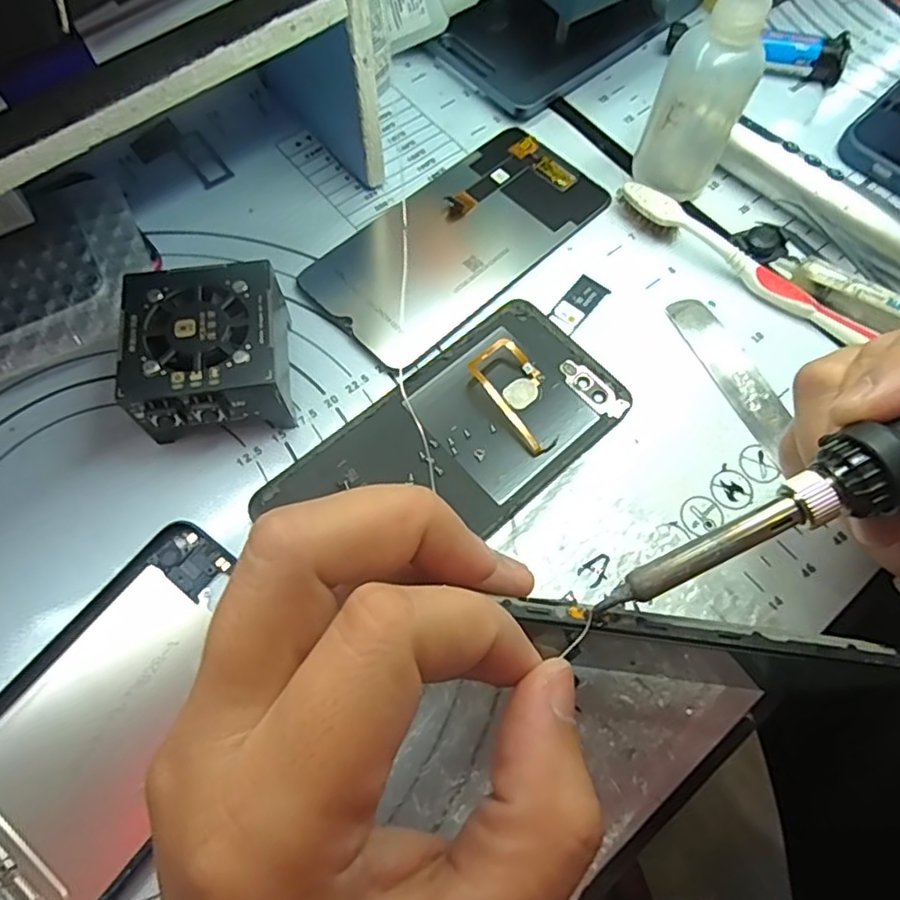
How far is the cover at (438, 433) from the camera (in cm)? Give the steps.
Opposite edges: (250, 518), (534, 306)
Real span ~ 14.3 cm
Span in pixels = sqrt((534 - 250)**2 + (518 - 306)**2) = 354 px
Focal length ~ 620 px
Depth = focal length * real span / span in pixels = 620 * 14.3 / 354 = 25.0 cm
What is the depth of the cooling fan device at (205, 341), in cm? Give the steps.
Opposite edges: (174, 268), (174, 442)
Real span ~ 6.8 cm
Span in pixels = 442 - 268 = 174 px
Depth = focal length * real span / span in pixels = 620 * 6.8 / 174 = 24.2 cm
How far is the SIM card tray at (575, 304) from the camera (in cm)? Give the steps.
Opposite edges: (598, 282), (557, 326)
Real span ~ 2.7 cm
Span in pixels = sqrt((598 - 557)**2 + (326 - 282)**2) = 60 px
Depth = focal length * real span / span in pixels = 620 * 2.7 / 60 = 27.9 cm
